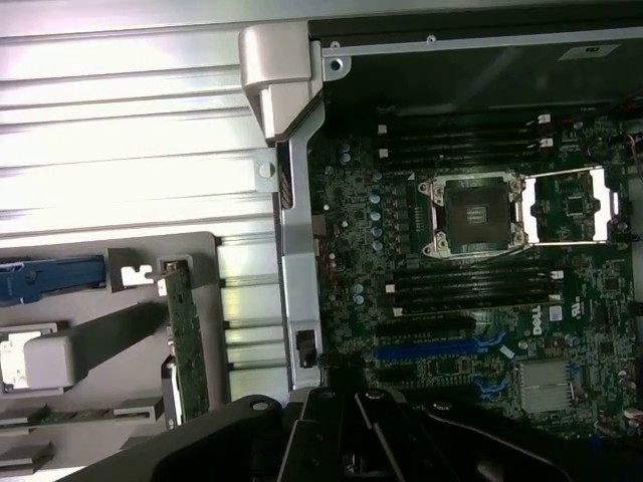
**Tell me the distance between the camera and the open computer case at (291,251).
(1) 11.5 cm
(2) 20.4 cm**
2

**How much distance separates the camera from the spot at (474,385)?
(1) 138.9 cm
(2) 70.5 cm
(3) 35.8 cm**
3

**Estimate depth: the spot at (317,72).
(1) 80.6 cm
(2) 20.3 cm
(3) 10.2 cm
(4) 40.4 cm**
2

**I want to know how far the gpu at (187,341) is from the camera.
(1) 31.3 cm
(2) 16.6 cm**
1

**distance from the open computer case at (291,251) to the gpu at (187,341)?
(1) 10.0 cm
(2) 16.0 cm
(3) 6.3 cm
(4) 25.5 cm**
2

